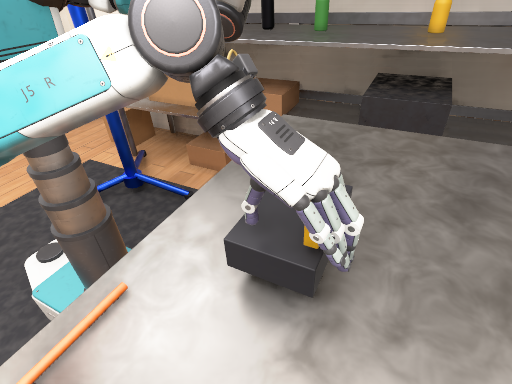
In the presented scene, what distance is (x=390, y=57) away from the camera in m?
1.706

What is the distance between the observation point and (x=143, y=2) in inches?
8.66

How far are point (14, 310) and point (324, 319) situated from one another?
1444 millimetres

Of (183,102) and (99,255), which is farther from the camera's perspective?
(183,102)

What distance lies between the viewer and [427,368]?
316 mm

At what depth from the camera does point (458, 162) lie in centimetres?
64.2

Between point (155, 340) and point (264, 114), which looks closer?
point (264, 114)

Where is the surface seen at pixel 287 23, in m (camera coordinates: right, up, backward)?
(0.192, 1.030, -1.861)

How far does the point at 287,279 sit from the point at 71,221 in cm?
69.8

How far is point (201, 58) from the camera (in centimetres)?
23.1

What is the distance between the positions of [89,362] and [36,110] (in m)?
0.273

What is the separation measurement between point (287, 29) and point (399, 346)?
1658mm

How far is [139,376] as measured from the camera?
324 mm

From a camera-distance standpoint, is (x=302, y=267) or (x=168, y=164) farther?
(x=168, y=164)

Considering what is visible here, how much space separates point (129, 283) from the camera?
1.394 ft

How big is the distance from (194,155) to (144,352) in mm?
1872

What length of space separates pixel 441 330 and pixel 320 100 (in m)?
1.855

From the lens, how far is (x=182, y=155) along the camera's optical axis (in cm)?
232.9

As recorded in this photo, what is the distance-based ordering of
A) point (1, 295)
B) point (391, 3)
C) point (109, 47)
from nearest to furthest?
point (109, 47) → point (1, 295) → point (391, 3)

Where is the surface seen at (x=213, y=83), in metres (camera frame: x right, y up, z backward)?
(-0.034, 0.086, -0.240)

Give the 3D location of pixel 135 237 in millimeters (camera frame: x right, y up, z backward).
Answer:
(-628, -237, -1588)

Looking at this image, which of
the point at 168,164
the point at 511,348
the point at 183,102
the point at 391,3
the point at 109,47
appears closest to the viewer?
the point at 109,47

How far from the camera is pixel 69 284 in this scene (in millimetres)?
1081
